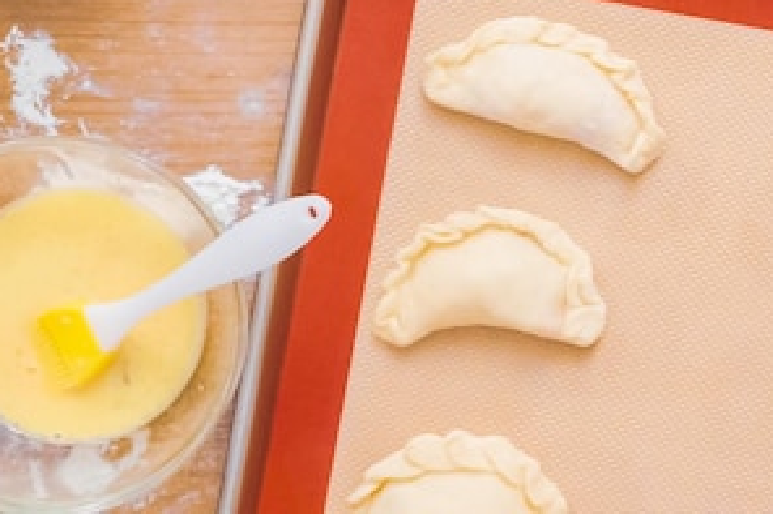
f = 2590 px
<question>Estimate the actual length of the raw empanada near [549, 87]. Tell me briefly.</question>
<answer>Estimated 9.6 cm.</answer>
<question>For the log: distance between the raw empanada near [549, 87] and the yellow silicone brush near [202, 272]? Tell me briefly.</question>
<answer>roughly 15.0 cm</answer>
<question>I'd like the distance from the camera to the yellow silicone brush near [202, 272]. Answer in a sentence.</question>
<answer>I'd say 97.4 cm.</answer>
<question>What distance separates the raw empanada near [549, 87] from the camera? Tell me briefly.</question>
<answer>Looks like 100.8 cm.</answer>
